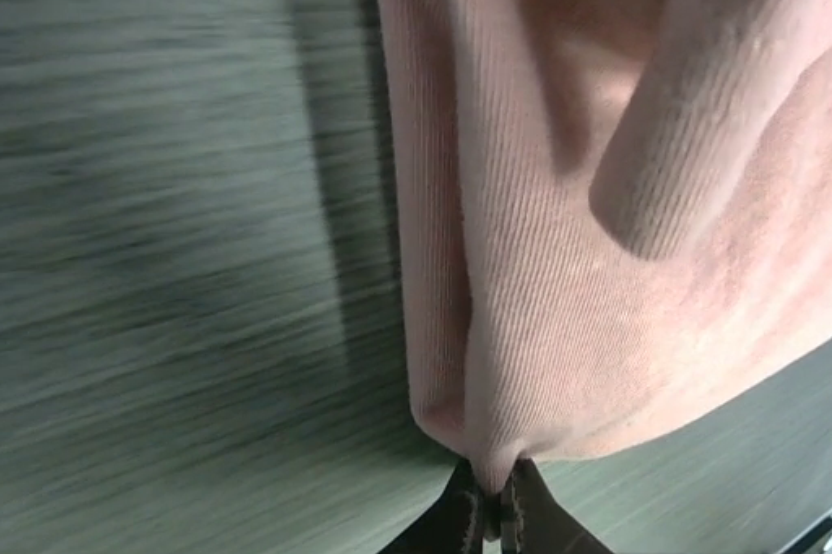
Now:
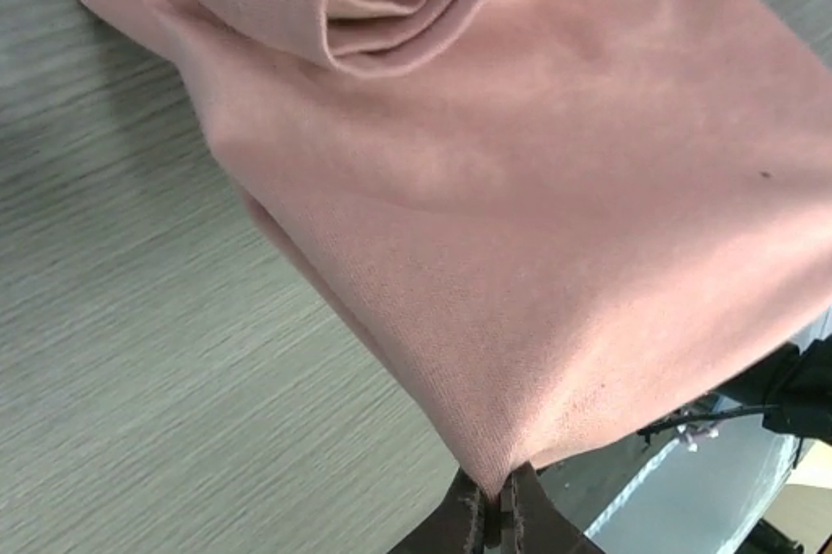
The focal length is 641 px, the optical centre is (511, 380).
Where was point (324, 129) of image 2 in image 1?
out of view
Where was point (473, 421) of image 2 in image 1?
moved
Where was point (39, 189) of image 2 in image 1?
out of view
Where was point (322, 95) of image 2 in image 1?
out of view
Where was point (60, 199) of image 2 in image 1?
out of view
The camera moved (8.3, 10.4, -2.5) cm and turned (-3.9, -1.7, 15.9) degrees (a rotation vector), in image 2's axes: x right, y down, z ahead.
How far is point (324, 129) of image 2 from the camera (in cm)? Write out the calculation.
Match in image 1: out of view, so can't triangulate
Estimated depth ~ 15.8 cm
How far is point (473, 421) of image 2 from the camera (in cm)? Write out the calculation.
Match in image 1: it moved, so can't triangulate
Estimated depth ~ 12.6 cm
